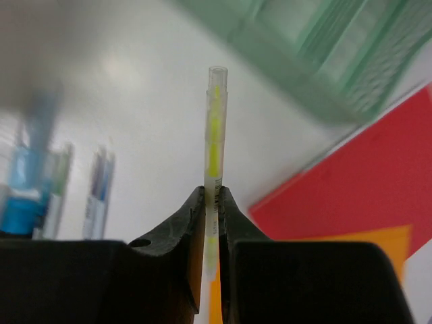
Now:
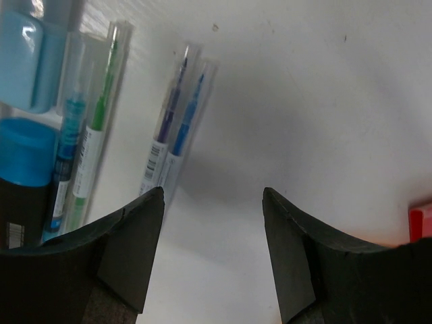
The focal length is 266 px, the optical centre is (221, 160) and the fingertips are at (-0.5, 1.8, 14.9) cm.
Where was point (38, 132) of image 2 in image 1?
[26, 201]
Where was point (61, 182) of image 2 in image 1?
[36, 229]
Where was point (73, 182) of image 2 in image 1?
[43, 228]
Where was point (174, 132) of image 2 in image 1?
[99, 191]
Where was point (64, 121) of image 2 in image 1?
[40, 193]
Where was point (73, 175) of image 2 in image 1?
[44, 224]
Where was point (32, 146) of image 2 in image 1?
[23, 208]
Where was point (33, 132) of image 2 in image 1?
[23, 201]
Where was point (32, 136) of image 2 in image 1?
[23, 203]
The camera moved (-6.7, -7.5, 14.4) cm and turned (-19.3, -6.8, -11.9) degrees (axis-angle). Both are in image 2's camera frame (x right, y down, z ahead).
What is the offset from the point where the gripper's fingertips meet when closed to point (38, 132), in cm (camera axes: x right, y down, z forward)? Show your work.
In image 1: (26, 201)
Lens distortion: small
Corrected for the turn = (26, 201) rotated by (19.3, 6.8, 11.9) degrees = (71, 75)
Shift in y = 75 - 132 = -57 px
Pixels from centre = 75 - 160 = -85 px
Depth = (focal length * move down - pixels from centre * move ahead) / shift = (266 * (-7.5) - (-85) * 14.4) / (-57) = (-1995 - (-1224)) / (-57) = -771 / (-57) = 13.5 cm
Right of the camera = (x - centre x) * depth / focal length = (38 - 221) * 13.5 / 266 = -9.3 cm
Down from the camera = (y - centre y) * depth / focal length = (132 - 160) * 13.5 / 266 = -1.4 cm
Offset = (right, down, depth) - fingertips = (-9.3, -1.4, 13.5) - (-0.5, 1.8, 14.9) = (-8.8, -3.2, -1.4) cm
Between the fingers? no
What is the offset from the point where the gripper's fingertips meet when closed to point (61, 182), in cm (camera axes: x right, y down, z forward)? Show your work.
In image 1: (36, 229)
Lens distortion: small
Corrected for the turn = (36, 229) rotated by (19.3, 6.8, 11.9) degrees = (80, 103)
Shift in y = 103 - 182 = -79 px
Pixels from centre = 103 - 160 = -57 px
Depth = (focal length * move down - pixels from centre * move ahead) / shift = (266 * (-7.5) - (-57) * 14.4) / (-79) = (-1995 - (-820.8)) / (-79) = -1174.2 / (-79) = 14.9 cm
Right of the camera = (x - centre x) * depth / focal length = (61 - 221) * 14.9 / 266 = -9.0 cm
Down from the camera = (y - centre y) * depth / focal length = (182 - 160) * 14.9 / 266 = 1.2 cm
Offset = (right, down, depth) - fingertips = (-9.0, 1.2, 14.9) - (-0.5, 1.8, 14.9) = (-8.5, -0.6, 0.0) cm
Between the fingers? no
